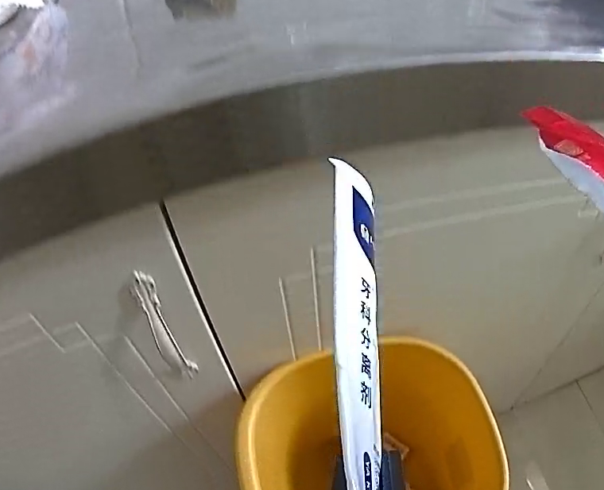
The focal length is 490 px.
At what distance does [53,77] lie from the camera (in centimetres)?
24.3

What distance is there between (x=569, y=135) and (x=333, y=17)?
0.513 ft

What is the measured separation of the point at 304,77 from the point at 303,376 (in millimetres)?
302

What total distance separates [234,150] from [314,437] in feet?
1.350

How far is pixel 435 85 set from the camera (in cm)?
22.9

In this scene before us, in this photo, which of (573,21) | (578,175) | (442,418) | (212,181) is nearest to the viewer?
(578,175)

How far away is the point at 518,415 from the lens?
33.05 inches

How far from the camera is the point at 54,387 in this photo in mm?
348

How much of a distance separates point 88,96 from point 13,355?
19.8cm

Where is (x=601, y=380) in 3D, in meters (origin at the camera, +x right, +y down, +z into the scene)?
(0.637, 0.267, 0.871)

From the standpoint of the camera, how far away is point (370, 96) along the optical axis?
0.739ft

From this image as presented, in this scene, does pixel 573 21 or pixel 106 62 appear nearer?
pixel 106 62

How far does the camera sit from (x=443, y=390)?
0.442 metres

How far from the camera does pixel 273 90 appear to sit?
21.0 centimetres

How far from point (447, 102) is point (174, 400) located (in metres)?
0.340

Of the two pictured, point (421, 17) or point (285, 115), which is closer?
point (285, 115)

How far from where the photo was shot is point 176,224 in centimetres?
27.6

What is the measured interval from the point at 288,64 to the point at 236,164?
0.054 meters

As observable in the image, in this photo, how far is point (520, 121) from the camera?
261 mm

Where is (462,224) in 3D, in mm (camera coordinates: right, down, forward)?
(117, -18, 346)

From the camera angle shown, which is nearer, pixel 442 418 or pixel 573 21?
pixel 573 21

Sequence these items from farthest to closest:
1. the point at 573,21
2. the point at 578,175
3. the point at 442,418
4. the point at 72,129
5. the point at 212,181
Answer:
the point at 442,418 → the point at 573,21 → the point at 212,181 → the point at 72,129 → the point at 578,175

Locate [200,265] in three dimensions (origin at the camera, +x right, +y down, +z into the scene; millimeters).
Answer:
(-65, 12, 309)
